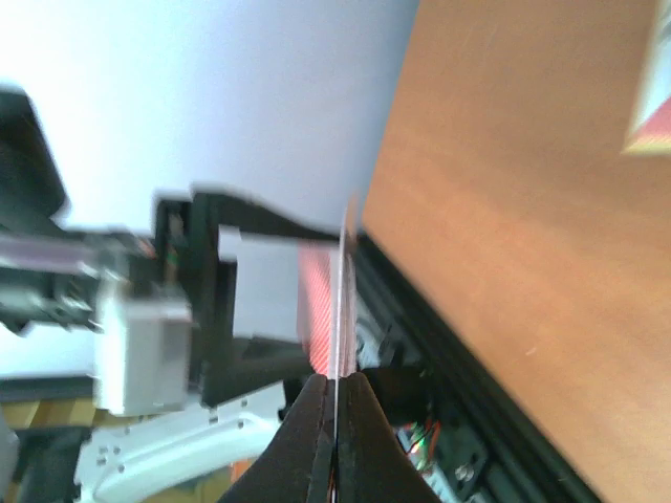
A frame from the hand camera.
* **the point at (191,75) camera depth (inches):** 19.1
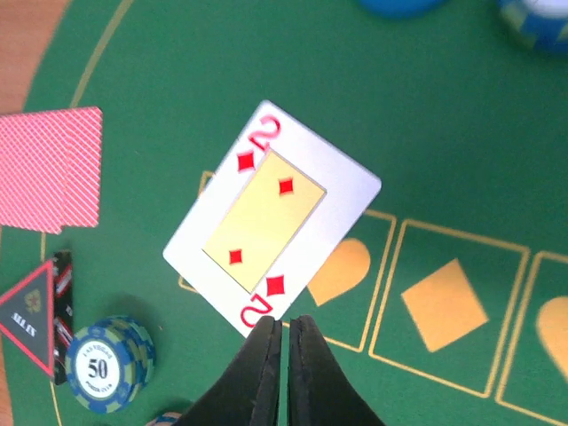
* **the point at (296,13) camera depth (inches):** 5.9
